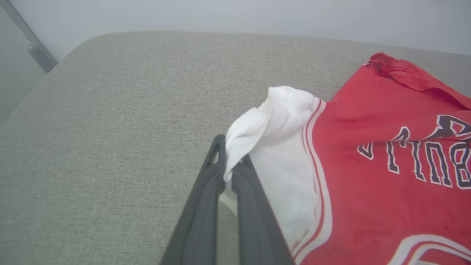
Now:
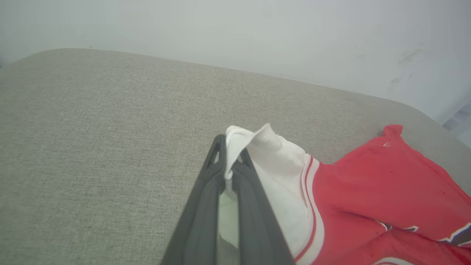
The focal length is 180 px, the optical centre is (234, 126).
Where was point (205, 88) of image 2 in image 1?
[253, 70]
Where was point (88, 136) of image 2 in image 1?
[152, 141]
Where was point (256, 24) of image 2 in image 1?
out of view
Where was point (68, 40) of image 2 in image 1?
[104, 22]
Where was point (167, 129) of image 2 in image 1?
[223, 127]
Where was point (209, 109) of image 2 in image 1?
[261, 98]
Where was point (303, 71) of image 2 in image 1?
[360, 26]
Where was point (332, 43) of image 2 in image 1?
out of view
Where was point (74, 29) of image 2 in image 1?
[107, 10]
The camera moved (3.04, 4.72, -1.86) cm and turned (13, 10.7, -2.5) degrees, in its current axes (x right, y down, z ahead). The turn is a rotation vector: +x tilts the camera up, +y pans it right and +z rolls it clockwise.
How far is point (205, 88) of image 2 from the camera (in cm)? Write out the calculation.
Same point in image 1: (253, 70)
Lens distortion: small
With the camera's turn undone = (253, 70) rotated by (-13, -10.7, 2.5) degrees = (221, 113)
Shift in y = 113 - 88 = 25 px
Pixels from centre = 113 - 126 = -13 px
Depth = (focal length * move down - pixels from centre * move ahead) / shift = (180 * 4.72 - (-13) * (-1.86)) / 25 = (849.6 - 24.18) / 25 = 825.42 / 25 = 33.0 cm
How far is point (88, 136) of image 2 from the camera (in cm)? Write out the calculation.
Same point in image 1: (152, 141)
Lens distortion: small
With the camera's turn undone = (152, 141) rotated by (-13, -10.7, 2.5) degrees = (100, 183)
Shift in y = 183 - 136 = 47 px
Pixels from centre = 183 - 126 = 57 px
Depth = (focal length * move down - pixels from centre * move ahead) / shift = (180 * 4.72 - 57 * (-1.86)) / 47 = (849.6 - (-106.02)) / 47 = 955.62 / 47 = 20.3 cm
